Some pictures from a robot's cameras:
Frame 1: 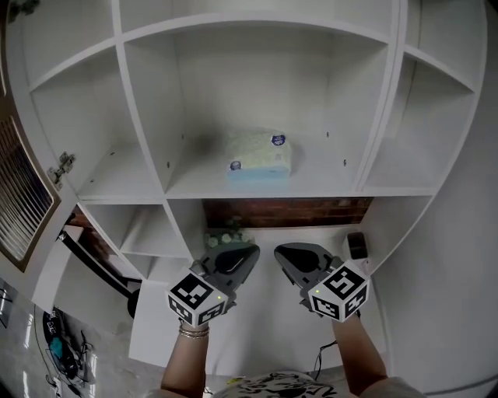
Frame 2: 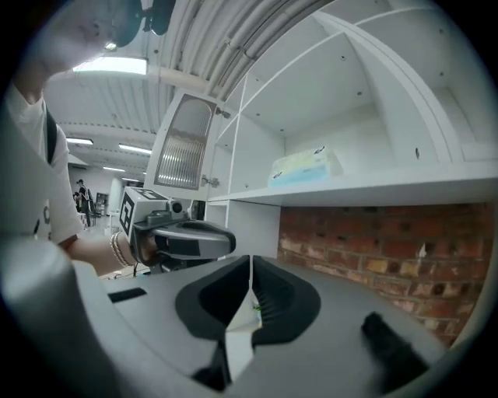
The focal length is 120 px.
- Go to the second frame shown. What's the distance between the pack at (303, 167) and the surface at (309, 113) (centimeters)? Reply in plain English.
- The distance from the pack at (303, 167) to the surface at (309, 113) is 30.4 cm.
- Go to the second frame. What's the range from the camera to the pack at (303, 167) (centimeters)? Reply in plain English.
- The pack at (303, 167) lies at roughly 19.3 cm from the camera.
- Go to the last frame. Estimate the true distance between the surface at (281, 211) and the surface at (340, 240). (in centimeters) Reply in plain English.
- Measured in 3D, the distance from the surface at (281, 211) to the surface at (340, 240) is 28.8 cm.
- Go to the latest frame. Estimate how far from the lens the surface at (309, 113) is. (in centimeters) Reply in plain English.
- The range from the camera to the surface at (309, 113) is 33.6 cm.
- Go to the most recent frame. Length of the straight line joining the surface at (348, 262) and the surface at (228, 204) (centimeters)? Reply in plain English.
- Straight-line distance, the surface at (348, 262) to the surface at (228, 204): 42.9 cm.
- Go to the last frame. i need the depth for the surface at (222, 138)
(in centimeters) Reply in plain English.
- The surface at (222, 138) is at a depth of 55.3 cm.
